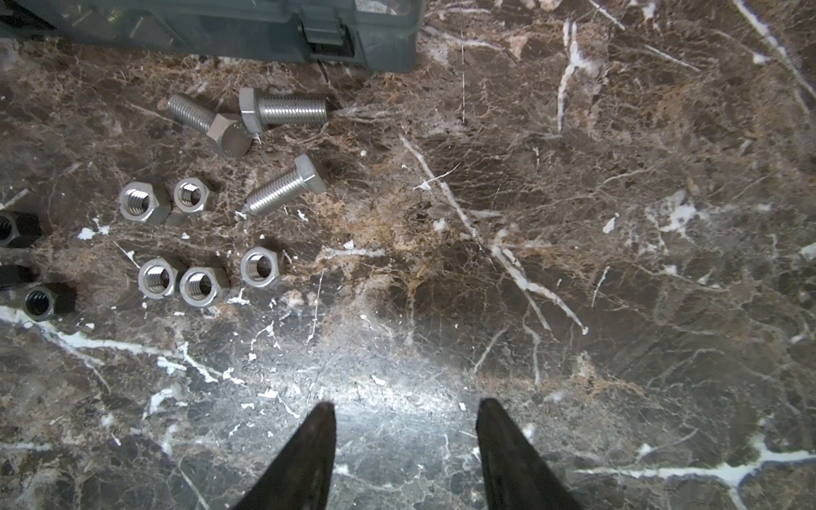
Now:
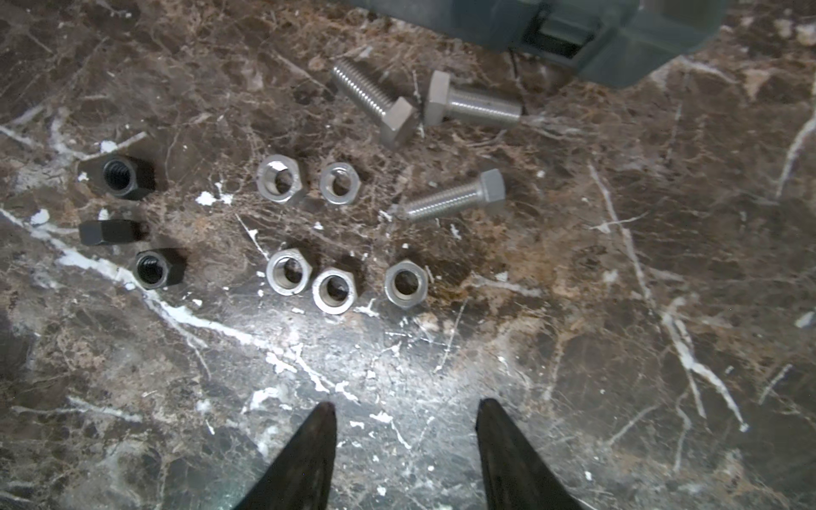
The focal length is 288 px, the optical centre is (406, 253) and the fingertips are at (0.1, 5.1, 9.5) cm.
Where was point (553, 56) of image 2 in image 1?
[342, 58]
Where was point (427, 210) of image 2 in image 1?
[265, 202]
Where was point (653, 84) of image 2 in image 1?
[438, 64]
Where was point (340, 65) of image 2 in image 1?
[174, 99]
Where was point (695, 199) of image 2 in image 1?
[494, 146]
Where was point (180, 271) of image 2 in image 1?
[70, 301]
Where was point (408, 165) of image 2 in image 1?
[252, 169]
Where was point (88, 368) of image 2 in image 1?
out of view
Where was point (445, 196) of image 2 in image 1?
[275, 187]
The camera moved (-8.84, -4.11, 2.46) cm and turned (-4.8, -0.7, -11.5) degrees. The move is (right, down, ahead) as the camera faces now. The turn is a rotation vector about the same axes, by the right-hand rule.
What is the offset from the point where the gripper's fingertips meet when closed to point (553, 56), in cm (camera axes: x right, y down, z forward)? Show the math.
In image 1: (342, 58)
Lens distortion: small
With the camera's turn undone = (342, 58) rotated by (4.8, 0.7, 11.5) degrees = (387, 12)
Parallax in x = 387 − 553 = -166 px
Pixels from centre = 387 − 406 = -19 px
Depth = (focal length × move right − pixels from centre × move ahead) ÷ parallax = (288 × (-8.84) − (-19) × 2.46) ÷ (-166) = (-2545.92 − (-46.74)) ÷ (-166) = -2499.18 ÷ (-166) = 15.1 cm
Right of the camera ≈ 7.8 cm
Down from the camera ≈ -9.7 cm
From the fingertips = (right, down, depth) − fingertips = (7.8, -9.7, 15.1) − (0.1, 5.1, 9.5) = (7.7, -14.8, 5.6) cm
Between the fingers? no
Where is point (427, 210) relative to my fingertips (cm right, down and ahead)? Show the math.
In image 1: (265, 202)
Lens distortion: small
With the camera's turn undone = (265, 202) rotated by (4.8, 0.7, 11.5) degrees = (282, 150)
Parallax in x = 282 − 427 = -145 px
Pixels from centre = 282 − 406 = -124 px
Depth = (focal length × move right − pixels from centre × move ahead) ÷ parallax = (288 × (-8.84) − (-124) × 2.46) ÷ (-145) = (-2545.92 − (-305.04)) ÷ (-145) = -2240.88 ÷ (-145) = 15.5 cm
Right of the camera ≈ 1.2 cm
Down from the camera ≈ -2.1 cm
From the fingertips = (right, down, depth) − fingertips = (1.2, -2.1, 15.5) − (0.1, 5.1, 9.5) = (1.1, -7.2, 6.0) cm
Between the fingers? no
